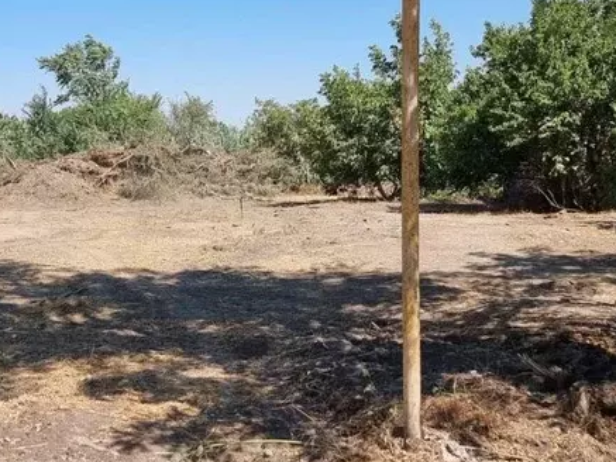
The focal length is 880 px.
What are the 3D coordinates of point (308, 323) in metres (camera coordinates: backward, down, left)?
(-7.71, 0.79, 0.02)

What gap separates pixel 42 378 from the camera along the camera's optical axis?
5.80 meters

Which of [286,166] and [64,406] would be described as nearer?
[64,406]

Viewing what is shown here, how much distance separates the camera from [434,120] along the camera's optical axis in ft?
71.5

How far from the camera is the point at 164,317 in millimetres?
8006

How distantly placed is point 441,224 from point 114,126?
19.8 m

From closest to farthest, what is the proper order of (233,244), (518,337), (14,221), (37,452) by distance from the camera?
1. (37,452)
2. (518,337)
3. (233,244)
4. (14,221)

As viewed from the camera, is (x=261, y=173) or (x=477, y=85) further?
(x=261, y=173)

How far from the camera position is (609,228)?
1481 cm

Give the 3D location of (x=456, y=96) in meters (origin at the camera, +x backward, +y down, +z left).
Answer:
(-22.30, -3.33, -3.58)

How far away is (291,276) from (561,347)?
4729mm

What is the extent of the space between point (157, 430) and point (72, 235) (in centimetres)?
1084

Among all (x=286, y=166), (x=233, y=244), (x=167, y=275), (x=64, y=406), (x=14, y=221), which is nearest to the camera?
(x=64, y=406)

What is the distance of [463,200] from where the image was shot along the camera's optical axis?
2360 centimetres

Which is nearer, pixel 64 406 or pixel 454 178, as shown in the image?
pixel 64 406

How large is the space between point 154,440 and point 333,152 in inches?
748

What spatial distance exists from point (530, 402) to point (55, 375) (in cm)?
303

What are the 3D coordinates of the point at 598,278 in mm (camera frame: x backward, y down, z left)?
(-9824, 488, -3023)

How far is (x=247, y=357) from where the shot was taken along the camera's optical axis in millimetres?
6538

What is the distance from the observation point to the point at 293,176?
2822cm

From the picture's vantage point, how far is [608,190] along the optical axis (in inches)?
683

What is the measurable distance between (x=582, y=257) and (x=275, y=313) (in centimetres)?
512

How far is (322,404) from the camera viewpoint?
5.23m
